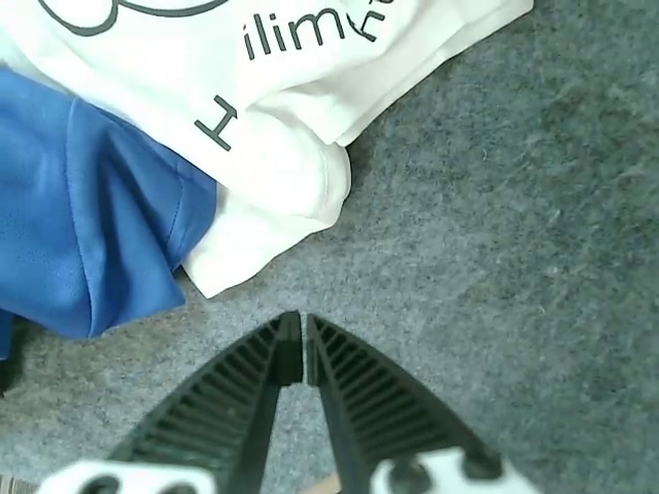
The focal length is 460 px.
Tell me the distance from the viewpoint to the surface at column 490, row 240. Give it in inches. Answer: 8.9 inches
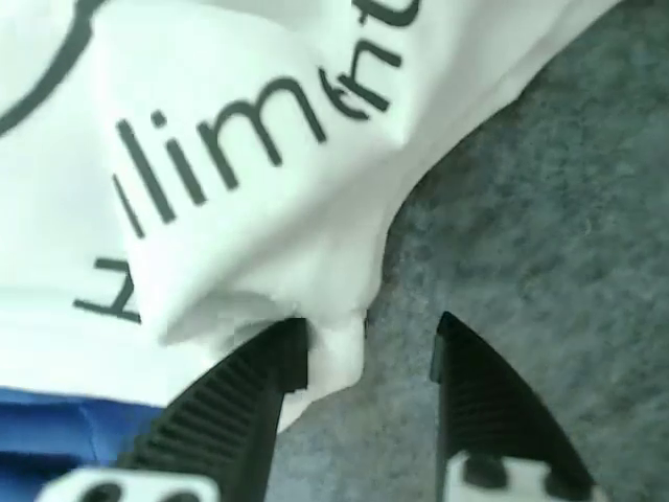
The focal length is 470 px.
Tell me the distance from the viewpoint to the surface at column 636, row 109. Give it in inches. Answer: 4.6 inches
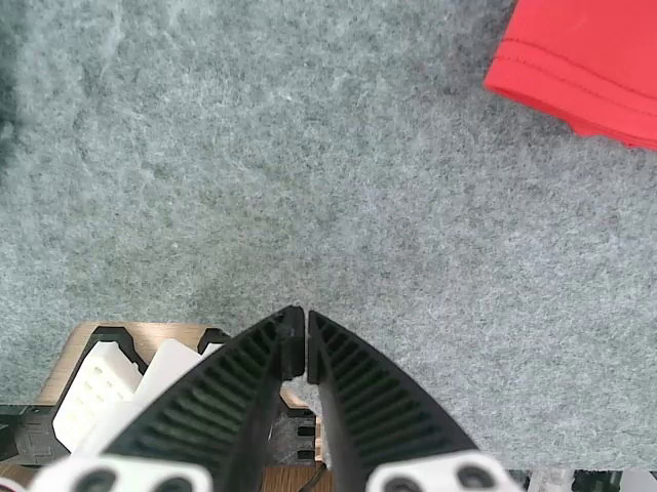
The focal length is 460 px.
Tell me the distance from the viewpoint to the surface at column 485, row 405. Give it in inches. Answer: 10.2 inches
